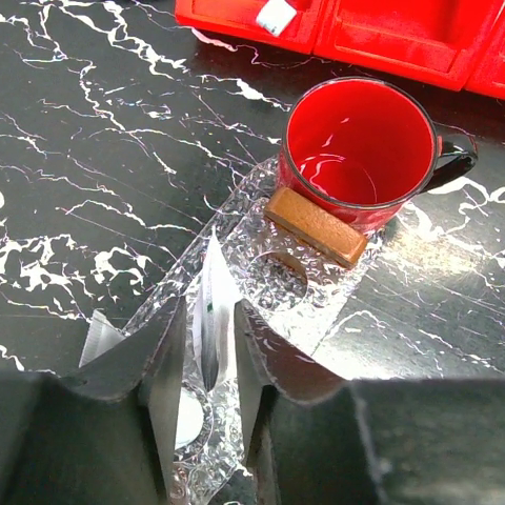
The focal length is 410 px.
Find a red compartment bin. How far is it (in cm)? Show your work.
Pixel: (428, 41)
Endpoints: (315, 44), (484, 44)
Apparent size = 484 - 315 = 169 px
Actual size: about 12.2 cm
Distance from the camera = focal length * actual size / apparent size = 410 * 12.2 / 169 = 29.6 cm
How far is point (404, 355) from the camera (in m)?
0.285
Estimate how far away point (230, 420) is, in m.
0.214
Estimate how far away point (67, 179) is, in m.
0.336
